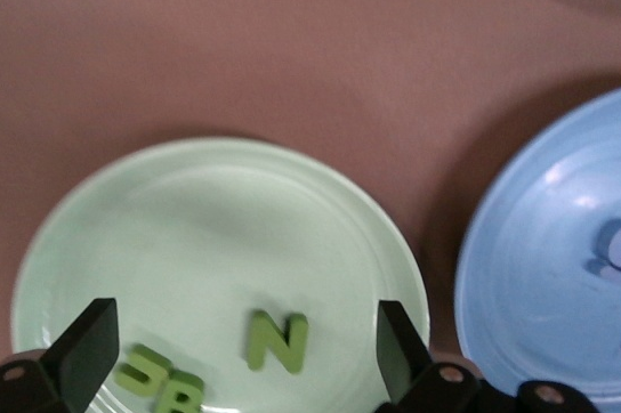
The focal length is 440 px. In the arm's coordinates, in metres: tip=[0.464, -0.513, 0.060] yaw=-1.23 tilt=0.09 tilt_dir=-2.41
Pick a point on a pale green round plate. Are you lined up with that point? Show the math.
Pale green round plate: at (204, 232)
Where the gripper would land: (251, 258)
Error right in the picture ≈ -0.022 m
Error up in the picture ≈ 0.015 m
Picture right, in the arm's axes = (cos(yaw), sin(yaw)) = (cos(-1.23), sin(-1.23)) = (0.334, -0.942)
Picture up, in the arm's axes = (-sin(yaw), cos(yaw)) = (0.942, 0.334)
Move = error right × picture right + error up × picture up = -0.022 × (0.334, -0.942) + 0.015 × (0.942, 0.334) = (0.007, 0.026) m
Target = tip + move = (0.464, -0.513) + (0.007, 0.026) = (0.471, -0.487) m
Distance to move = √(0.007² + 0.026²) = 0.027 m
Lined up (within 0.02 m)? 0.027 ≥ 0.02, so no
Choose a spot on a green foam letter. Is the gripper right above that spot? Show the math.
Green foam letter: at (146, 370)
Where the gripper would land: (251, 258)
Error right in the picture ≈ -0.056 m
Error up in the picture ≈ -0.059 m
Picture right, in the arm's axes = (cos(yaw), sin(yaw)) = (cos(-1.23), sin(-1.23)) = (0.334, -0.942)
Picture up, in the arm's axes = (-sin(yaw), cos(yaw)) = (0.942, 0.334)
Move = error right × picture right + error up × picture up = -0.056 × (0.334, -0.942) + (-0.059) × (0.942, 0.334) = (-0.074, 0.033) m
Target = tip + move = (0.464, -0.513) + (-0.074, 0.033) = (0.390, -0.480) m
Distance to move = √((-0.074)² + 0.033²) = 0.081 m
Lined up (within 0.02 m)? 0.081 ≥ 0.02, so no
